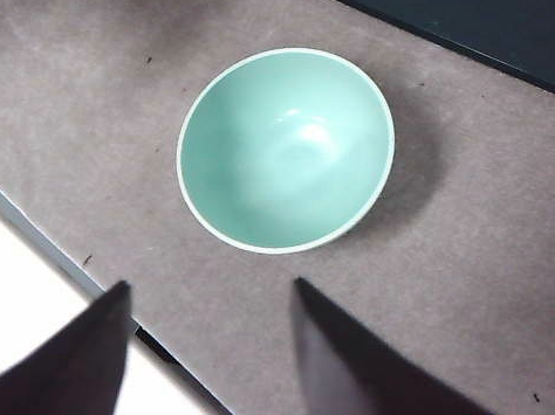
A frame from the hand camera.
Tell me whether the jaws would still fall short of the teal bowl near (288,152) once pushed 6.2 inches along their axis.
yes
For alignment with the teal bowl, what lateral step should the arm take? [inches]
right by 2.0
